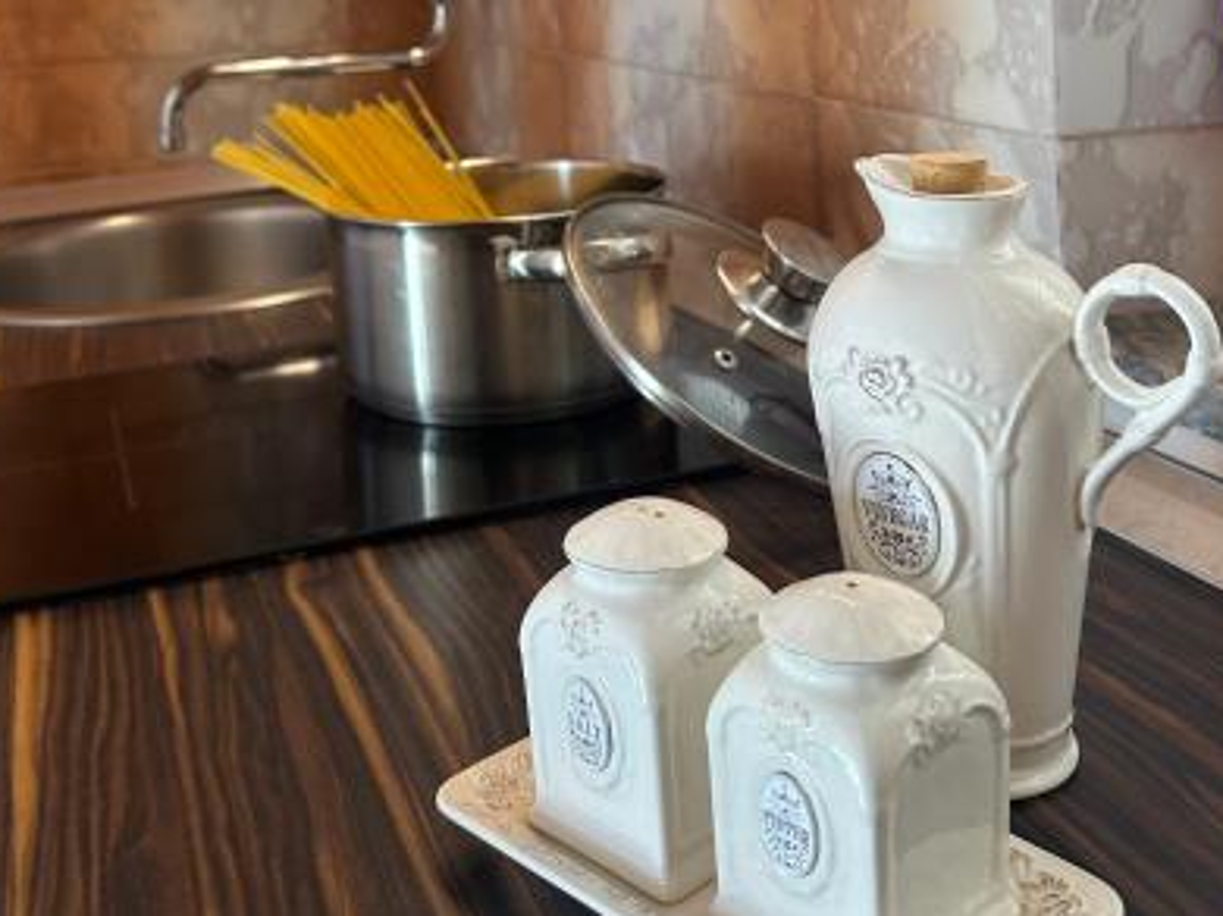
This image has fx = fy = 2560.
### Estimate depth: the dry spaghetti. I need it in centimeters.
156

